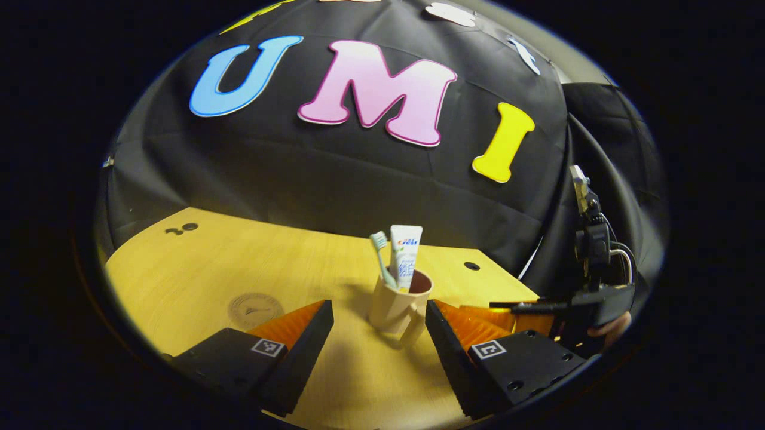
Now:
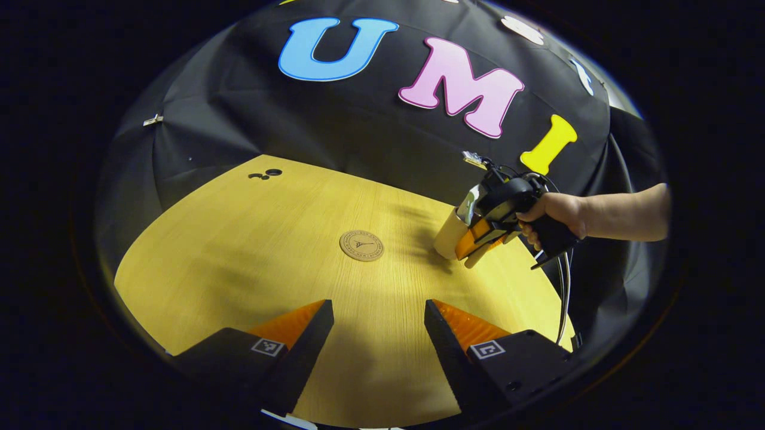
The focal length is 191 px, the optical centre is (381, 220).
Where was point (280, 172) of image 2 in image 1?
[196, 226]
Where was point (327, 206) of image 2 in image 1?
[226, 264]
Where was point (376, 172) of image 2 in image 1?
[295, 215]
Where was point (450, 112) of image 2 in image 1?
[366, 123]
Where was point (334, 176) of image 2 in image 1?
[254, 227]
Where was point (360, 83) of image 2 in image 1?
[259, 110]
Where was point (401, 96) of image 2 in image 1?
[302, 115]
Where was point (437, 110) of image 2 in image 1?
[349, 124]
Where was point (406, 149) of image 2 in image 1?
[322, 181]
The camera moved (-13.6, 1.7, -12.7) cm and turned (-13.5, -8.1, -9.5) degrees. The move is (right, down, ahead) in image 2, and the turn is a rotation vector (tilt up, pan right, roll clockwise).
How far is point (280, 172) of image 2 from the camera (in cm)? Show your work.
Same point in image 1: (196, 226)
Lens distortion: too large to triangulate
Estimated depth ≈ 51.6 cm
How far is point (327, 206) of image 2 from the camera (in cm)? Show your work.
Same point in image 1: (226, 264)
Lens distortion: too large to triangulate
Estimated depth ≈ 44.9 cm
